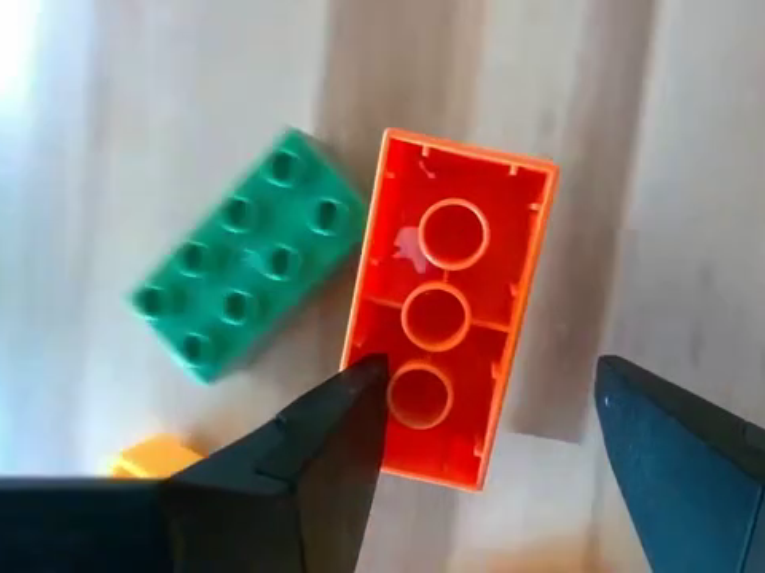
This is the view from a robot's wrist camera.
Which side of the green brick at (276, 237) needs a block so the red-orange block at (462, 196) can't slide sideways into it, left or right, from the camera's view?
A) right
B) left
A)
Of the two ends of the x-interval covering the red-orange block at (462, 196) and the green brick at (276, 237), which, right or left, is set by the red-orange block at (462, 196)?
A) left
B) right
B)
